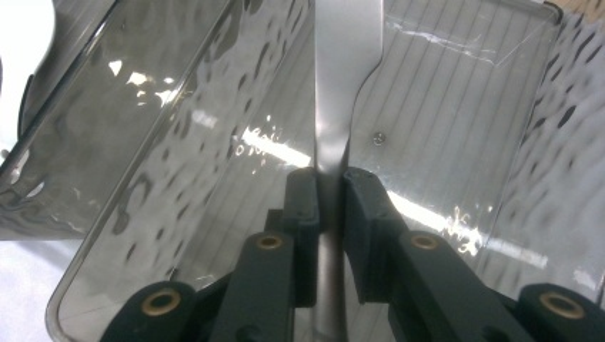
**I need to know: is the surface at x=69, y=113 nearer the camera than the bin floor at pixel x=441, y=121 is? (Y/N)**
Y

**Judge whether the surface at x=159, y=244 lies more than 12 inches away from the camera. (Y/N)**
N

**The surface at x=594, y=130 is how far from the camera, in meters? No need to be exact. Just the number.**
0.12

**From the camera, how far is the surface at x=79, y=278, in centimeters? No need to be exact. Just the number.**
10

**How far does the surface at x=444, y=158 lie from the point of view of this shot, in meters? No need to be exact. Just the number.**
0.18

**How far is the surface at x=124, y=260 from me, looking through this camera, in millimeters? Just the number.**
124

